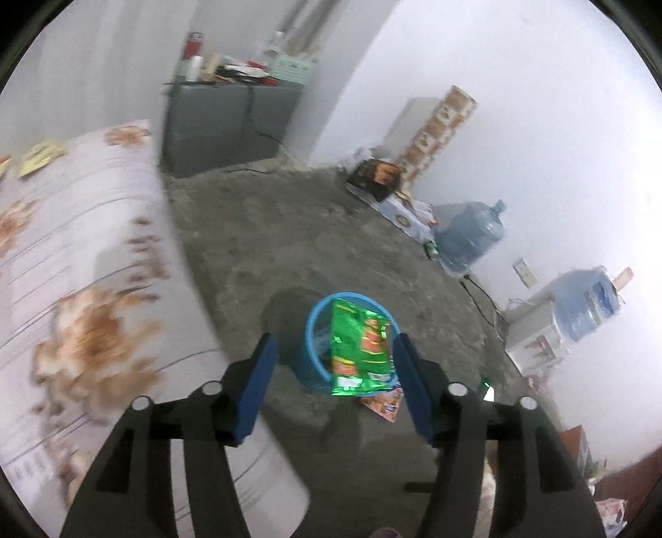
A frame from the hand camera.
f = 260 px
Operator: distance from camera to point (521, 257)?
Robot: about 116.2 cm
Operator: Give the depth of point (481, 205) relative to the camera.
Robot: about 113.1 cm
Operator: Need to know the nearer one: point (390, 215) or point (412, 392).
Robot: point (412, 392)
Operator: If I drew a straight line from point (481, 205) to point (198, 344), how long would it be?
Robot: about 137.6 cm
